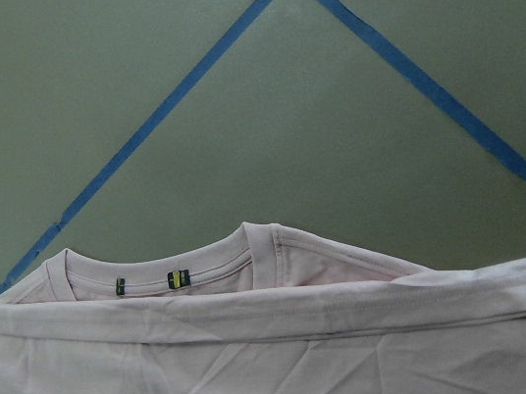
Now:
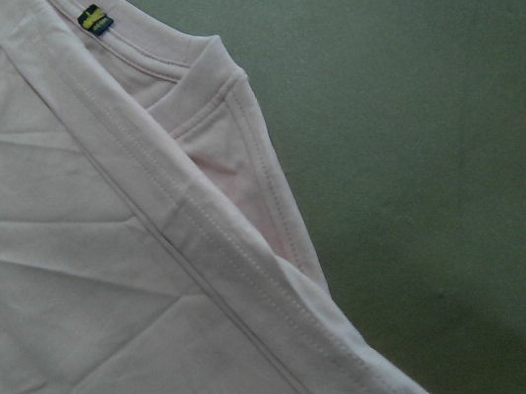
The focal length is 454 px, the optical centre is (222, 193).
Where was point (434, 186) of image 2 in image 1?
out of view
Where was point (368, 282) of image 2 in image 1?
out of view
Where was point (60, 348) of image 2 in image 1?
out of view
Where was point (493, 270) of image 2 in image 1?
out of view
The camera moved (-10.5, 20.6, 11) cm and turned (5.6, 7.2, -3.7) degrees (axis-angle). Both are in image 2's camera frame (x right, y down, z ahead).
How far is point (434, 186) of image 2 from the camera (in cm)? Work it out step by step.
Match in image 1: out of view, so can't triangulate
Depth: about 16.5 cm
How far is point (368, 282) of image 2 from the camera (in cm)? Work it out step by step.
Match in image 1: out of view, so can't triangulate
Depth: about 16.4 cm
